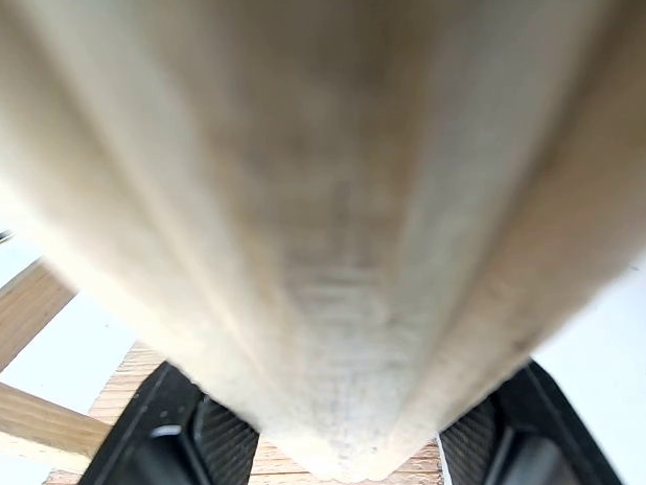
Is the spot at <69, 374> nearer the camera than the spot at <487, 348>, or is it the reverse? the spot at <487, 348>
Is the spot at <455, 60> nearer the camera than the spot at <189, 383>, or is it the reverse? the spot at <455, 60>
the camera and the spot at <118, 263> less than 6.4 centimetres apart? yes
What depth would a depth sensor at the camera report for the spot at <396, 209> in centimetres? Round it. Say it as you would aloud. four centimetres
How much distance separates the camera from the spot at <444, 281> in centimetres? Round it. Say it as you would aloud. five centimetres
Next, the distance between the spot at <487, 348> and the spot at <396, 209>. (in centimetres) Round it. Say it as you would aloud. three centimetres
